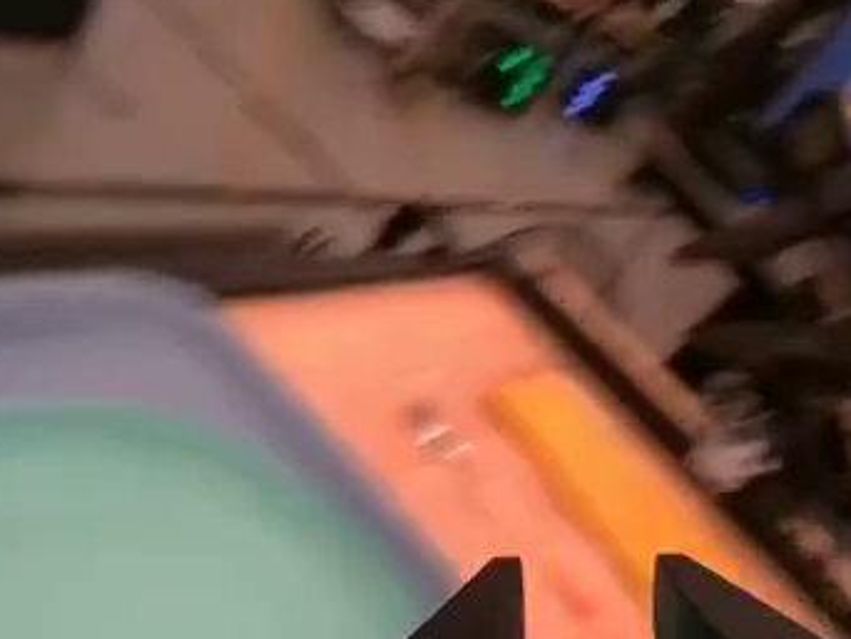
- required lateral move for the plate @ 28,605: left
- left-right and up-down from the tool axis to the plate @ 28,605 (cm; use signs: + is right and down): (-18.7, 10.2)
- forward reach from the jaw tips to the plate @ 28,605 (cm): 15.9
